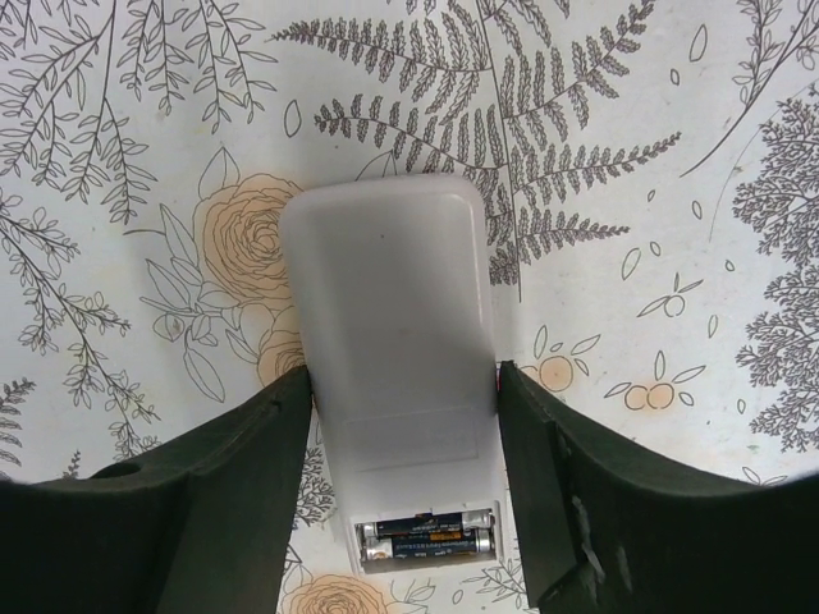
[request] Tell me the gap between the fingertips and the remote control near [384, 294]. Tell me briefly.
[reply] Close to 29 millimeters.
